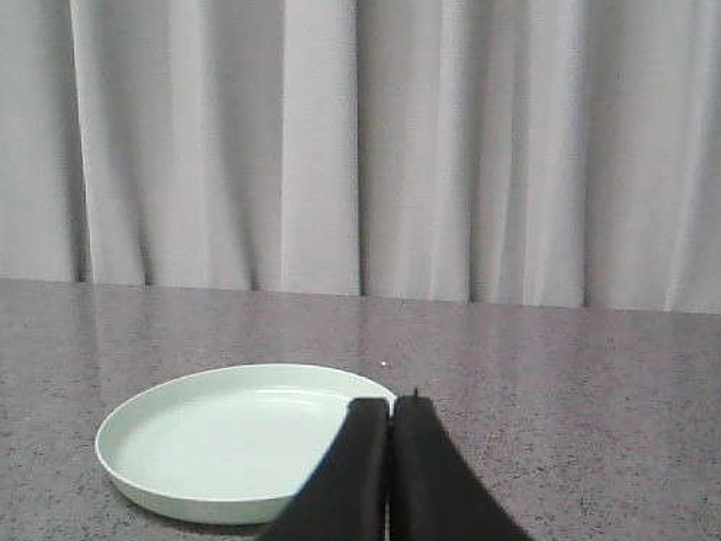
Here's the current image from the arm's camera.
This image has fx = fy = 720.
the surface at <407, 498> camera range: 87 mm
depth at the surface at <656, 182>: 781 mm
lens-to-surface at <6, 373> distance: 546 mm
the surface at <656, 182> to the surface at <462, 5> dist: 288 mm
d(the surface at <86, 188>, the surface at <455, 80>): 417 mm
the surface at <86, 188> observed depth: 799 mm
